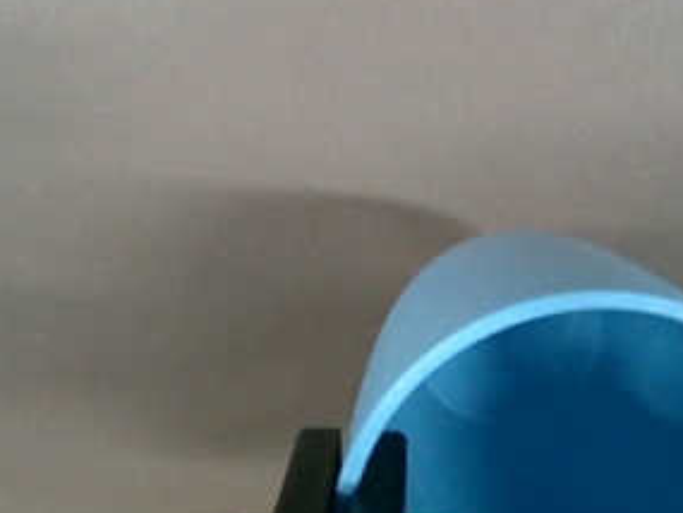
Estimate the depth separation of the surface at 75,511 relative to the surface at 561,367. Roughly is fine. 48 mm more distance.
Estimate the depth separation of the surface at 295,80 relative to the surface at 617,461. Roughly is fine. 44 mm more distance.
Please compute the straight-line distance between the surface at 319,37 and the surface at 75,511. Roughly is fine. The distance is about 160 mm.
camera to the surface at 521,101 distance pls
Roughly is fine. Around 256 mm.
Range to the surface at 319,37? Roughly is fine. 251 mm or so.
Camera distance of the surface at 243,27? Roughly is fine. The camera is 250 mm from the surface at 243,27.
